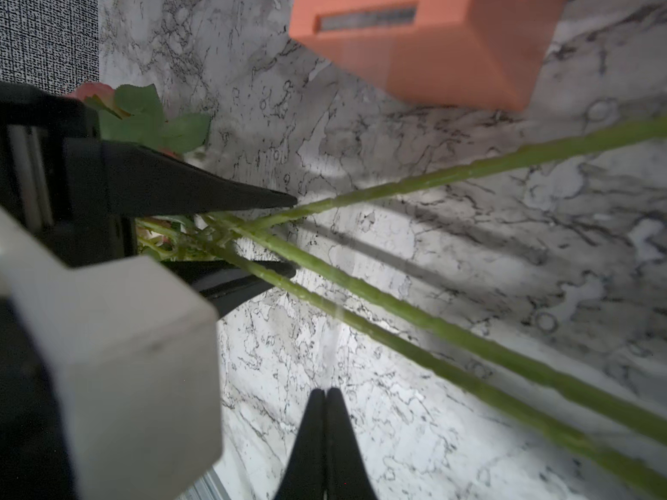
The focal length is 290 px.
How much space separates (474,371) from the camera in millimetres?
106

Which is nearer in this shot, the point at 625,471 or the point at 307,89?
the point at 625,471

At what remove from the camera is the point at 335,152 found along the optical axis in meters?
0.142

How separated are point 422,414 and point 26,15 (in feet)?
2.249

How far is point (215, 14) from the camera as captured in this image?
0.677ft

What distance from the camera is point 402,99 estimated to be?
0.367 feet

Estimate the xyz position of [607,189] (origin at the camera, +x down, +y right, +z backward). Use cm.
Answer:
(-1.5, 7.4, -8.0)

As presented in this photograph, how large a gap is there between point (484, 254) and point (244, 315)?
0.162 meters

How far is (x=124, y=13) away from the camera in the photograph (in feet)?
1.123

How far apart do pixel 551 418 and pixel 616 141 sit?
7.7cm

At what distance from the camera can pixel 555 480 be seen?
0.303 ft

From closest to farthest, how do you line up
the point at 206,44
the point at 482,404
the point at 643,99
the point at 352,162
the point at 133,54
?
the point at 643,99, the point at 482,404, the point at 352,162, the point at 206,44, the point at 133,54

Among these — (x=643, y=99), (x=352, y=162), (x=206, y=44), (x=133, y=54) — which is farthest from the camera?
(x=133, y=54)

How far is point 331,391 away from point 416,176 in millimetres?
79

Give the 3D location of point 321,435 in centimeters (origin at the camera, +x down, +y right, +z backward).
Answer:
(4.3, -0.3, -7.3)

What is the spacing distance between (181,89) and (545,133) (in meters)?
0.278

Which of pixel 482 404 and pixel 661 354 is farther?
pixel 482 404

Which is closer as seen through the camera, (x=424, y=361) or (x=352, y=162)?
(x=424, y=361)

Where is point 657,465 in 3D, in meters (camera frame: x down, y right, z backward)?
(0.052, 0.084, -0.078)

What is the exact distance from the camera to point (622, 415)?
8.0cm

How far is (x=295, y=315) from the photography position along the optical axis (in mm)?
169

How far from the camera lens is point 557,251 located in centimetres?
8.8

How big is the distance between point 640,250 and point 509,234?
0.029m
